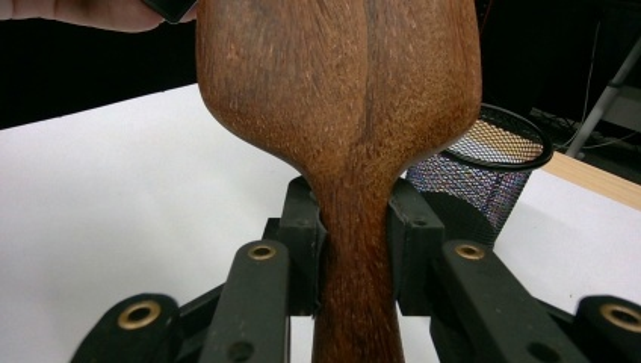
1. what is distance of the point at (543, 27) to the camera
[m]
1.301
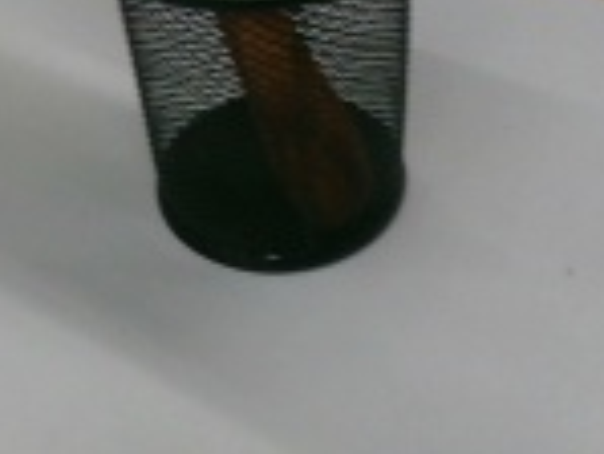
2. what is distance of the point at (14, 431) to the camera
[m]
0.235
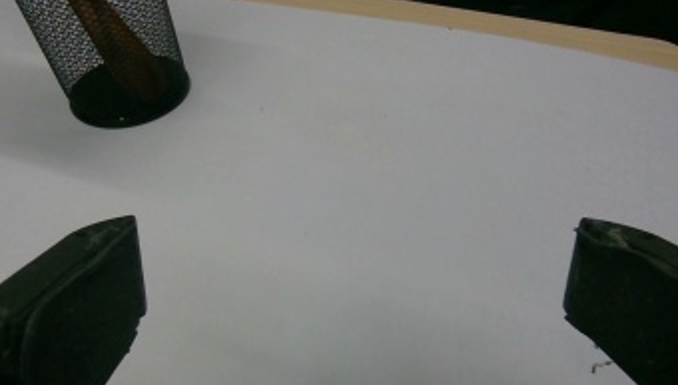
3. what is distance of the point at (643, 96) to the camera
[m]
0.305
